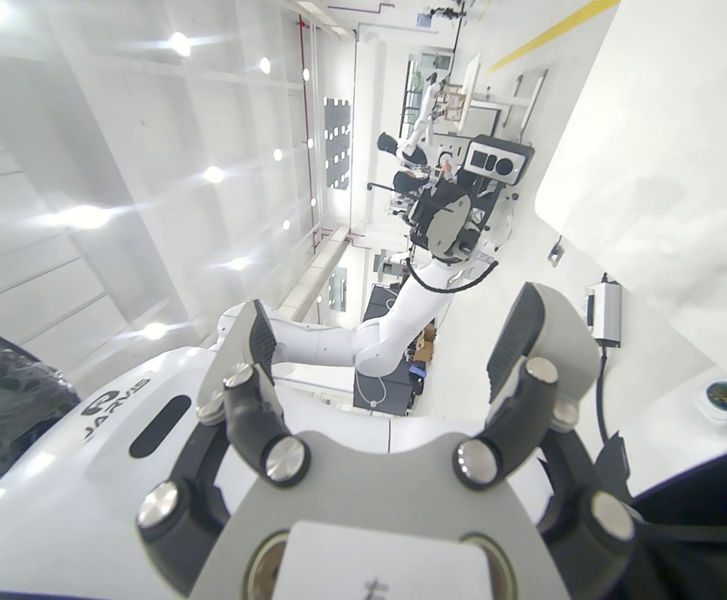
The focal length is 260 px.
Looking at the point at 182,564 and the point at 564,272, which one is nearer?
the point at 182,564

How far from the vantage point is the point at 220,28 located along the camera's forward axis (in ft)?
12.457

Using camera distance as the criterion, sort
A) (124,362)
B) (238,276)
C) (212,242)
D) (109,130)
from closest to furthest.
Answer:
(109,130)
(124,362)
(212,242)
(238,276)

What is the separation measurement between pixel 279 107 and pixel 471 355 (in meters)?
5.818

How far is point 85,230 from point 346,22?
625.6 centimetres

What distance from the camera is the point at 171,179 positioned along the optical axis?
3.543 meters

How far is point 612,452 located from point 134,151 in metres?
4.838

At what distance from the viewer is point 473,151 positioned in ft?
0.924

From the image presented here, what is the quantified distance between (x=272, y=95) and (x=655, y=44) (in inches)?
243.96

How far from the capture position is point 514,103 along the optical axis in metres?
2.389

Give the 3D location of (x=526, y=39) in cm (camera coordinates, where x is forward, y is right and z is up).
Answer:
(269.8, 150.0, 256.8)

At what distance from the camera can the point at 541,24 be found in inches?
93.97

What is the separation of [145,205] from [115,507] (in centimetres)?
438.0

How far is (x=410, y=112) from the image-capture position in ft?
19.295

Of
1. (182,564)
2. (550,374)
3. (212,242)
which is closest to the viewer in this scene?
(182,564)

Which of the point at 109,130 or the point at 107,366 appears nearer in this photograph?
the point at 109,130

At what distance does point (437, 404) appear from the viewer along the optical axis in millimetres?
3730

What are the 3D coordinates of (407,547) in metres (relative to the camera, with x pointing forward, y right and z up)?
(0.044, 0.004, -0.047)

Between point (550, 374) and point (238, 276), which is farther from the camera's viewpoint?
point (238, 276)

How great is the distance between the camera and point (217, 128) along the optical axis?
158.77 inches

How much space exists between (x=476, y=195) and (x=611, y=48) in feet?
1.256

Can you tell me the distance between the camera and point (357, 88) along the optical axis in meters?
5.988

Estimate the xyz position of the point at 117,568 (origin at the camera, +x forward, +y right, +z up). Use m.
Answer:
(0.222, -0.240, -0.259)
